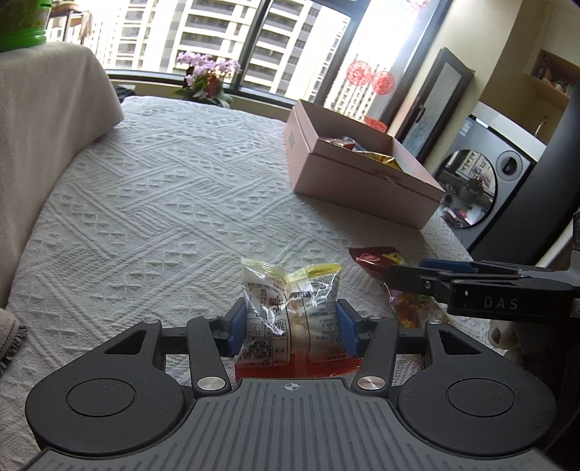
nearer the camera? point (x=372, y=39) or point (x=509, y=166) Point (x=509, y=166).
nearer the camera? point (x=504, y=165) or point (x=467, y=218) Point (x=504, y=165).
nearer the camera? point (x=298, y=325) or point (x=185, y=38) Point (x=298, y=325).
